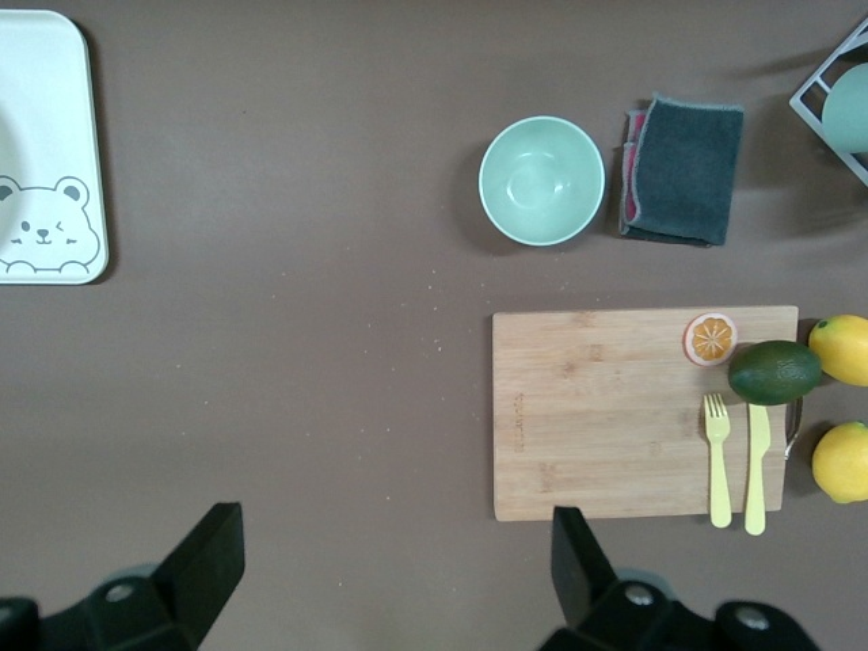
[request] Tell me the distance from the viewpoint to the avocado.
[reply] Depth: 0.511 m.
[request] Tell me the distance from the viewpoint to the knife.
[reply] Depth: 0.582 m.
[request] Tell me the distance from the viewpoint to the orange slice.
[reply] Depth: 0.558 m.
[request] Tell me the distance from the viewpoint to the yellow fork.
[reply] Depth: 0.579 m.
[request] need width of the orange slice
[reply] 0.059 m or so.
